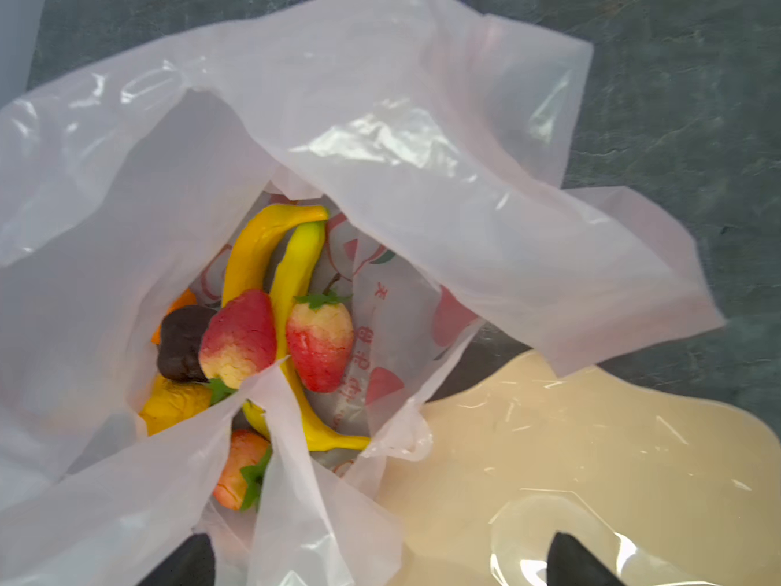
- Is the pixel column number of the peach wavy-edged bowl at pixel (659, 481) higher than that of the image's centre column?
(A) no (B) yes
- B
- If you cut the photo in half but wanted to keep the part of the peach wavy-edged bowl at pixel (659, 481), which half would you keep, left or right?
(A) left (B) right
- B
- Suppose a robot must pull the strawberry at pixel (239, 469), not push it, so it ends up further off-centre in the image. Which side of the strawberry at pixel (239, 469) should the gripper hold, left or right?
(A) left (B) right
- A
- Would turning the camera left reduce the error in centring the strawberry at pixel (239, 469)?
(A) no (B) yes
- B
